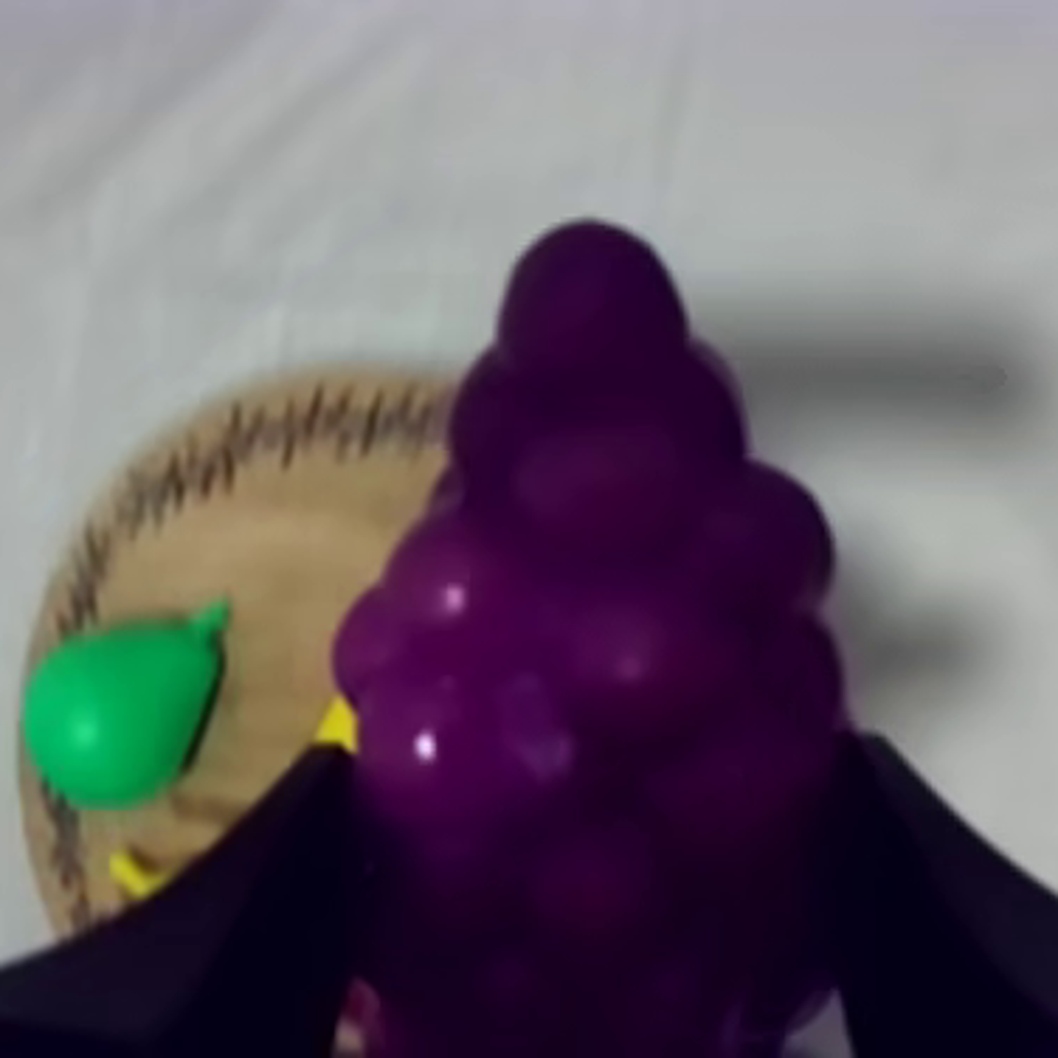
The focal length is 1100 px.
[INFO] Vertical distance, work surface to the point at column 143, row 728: 0.040 m
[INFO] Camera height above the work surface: 0.365 m
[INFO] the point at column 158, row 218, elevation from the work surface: 0.000 m
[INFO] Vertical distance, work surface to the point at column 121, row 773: 0.045 m
